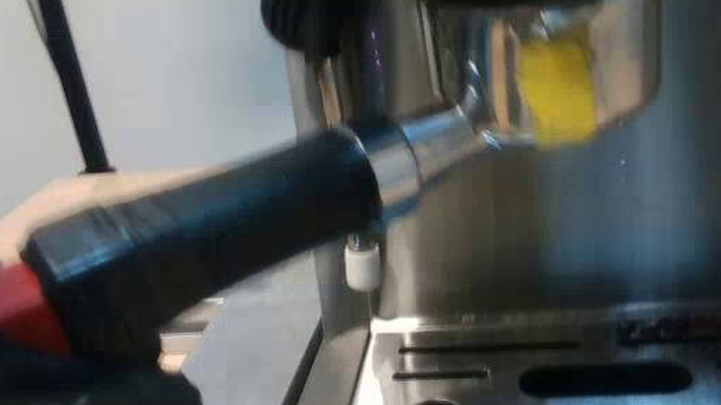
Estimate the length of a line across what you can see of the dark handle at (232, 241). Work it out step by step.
True size ≈ 7.5 cm
Edges: (56, 311), (376, 185)
Size in the image = √((376 − 56)² + (311 − 185)²) = 344 px
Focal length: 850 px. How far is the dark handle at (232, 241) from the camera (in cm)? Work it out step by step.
Depth = focal length × true size / size in the image = 850 × 7.5 / 344 = 18.5 cm
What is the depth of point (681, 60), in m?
0.281
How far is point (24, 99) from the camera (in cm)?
105.2
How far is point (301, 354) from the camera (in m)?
0.337
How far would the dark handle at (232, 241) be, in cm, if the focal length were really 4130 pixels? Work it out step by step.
Depth = focal length × true size / size in the image = 4130 × 7.5 / 344 = 90.0 cm
